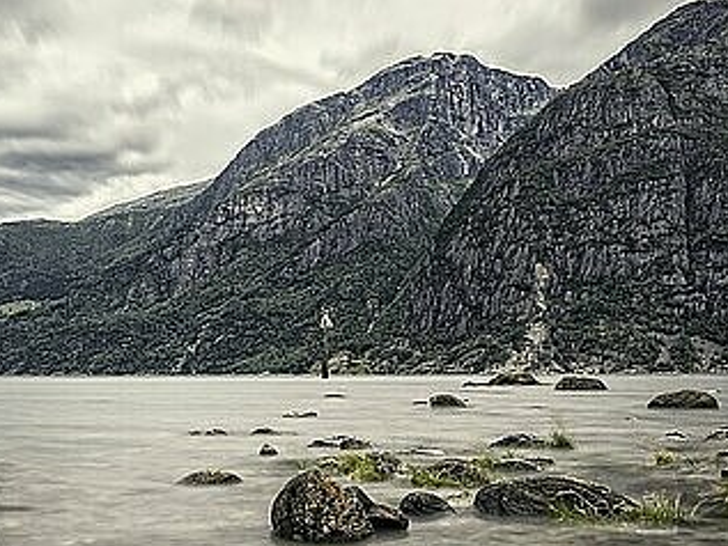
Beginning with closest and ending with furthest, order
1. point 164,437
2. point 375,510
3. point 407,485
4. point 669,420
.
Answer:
point 375,510 → point 407,485 → point 164,437 → point 669,420

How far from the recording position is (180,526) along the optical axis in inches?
905

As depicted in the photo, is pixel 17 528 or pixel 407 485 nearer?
pixel 17 528

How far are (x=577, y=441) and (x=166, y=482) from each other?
24.3 meters

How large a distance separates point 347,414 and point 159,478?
46.6m

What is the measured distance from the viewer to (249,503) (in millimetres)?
26416

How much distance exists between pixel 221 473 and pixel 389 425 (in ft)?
108

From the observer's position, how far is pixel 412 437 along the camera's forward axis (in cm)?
5292

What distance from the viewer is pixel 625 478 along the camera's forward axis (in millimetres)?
31968

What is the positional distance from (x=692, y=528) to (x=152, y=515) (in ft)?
43.0

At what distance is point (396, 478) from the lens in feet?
105

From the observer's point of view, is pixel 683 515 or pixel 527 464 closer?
pixel 683 515

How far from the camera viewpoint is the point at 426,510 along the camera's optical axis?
24.1m

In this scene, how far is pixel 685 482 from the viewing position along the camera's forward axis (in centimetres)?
3050

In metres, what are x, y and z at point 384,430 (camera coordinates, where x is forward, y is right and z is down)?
(58.98, 1.17, 9.71)

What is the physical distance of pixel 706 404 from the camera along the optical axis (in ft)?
276

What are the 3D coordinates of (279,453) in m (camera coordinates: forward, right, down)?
(42.48, -3.86, 8.14)

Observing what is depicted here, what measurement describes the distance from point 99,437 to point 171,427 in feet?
27.0

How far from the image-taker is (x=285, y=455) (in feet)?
136

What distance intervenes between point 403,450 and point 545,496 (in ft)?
61.1

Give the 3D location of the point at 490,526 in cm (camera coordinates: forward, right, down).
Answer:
(2250, 285, 587)

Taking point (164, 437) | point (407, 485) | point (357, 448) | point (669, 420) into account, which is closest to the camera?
point (407, 485)

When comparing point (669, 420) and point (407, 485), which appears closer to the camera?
point (407, 485)
